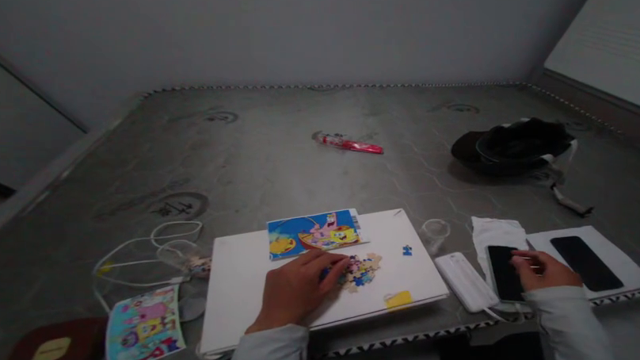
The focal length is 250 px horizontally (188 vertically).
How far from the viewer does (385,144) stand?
2.963ft

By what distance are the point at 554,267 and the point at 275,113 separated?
119.1cm

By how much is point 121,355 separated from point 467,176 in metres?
0.916

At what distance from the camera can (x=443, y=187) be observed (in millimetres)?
672

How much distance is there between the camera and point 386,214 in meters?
0.450

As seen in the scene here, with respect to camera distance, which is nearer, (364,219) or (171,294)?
(364,219)

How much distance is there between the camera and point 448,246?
0.491 metres

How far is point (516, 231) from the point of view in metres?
0.484

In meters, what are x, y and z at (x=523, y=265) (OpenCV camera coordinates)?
(0.293, 0.159, 0.276)

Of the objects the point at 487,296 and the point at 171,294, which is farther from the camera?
the point at 171,294

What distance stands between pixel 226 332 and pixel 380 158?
2.321 feet

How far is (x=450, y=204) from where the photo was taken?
0.607 m

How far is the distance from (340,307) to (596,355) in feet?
0.998

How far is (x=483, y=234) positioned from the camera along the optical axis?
1.631ft

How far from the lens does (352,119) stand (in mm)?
1105

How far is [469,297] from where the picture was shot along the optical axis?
367 mm

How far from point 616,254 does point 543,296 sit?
1.469 feet

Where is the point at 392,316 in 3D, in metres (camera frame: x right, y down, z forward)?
(0.129, 0.331, 0.389)

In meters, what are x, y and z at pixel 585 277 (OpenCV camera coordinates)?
(0.562, 0.266, 0.365)

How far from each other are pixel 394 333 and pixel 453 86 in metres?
1.526

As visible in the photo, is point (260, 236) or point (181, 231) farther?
point (181, 231)
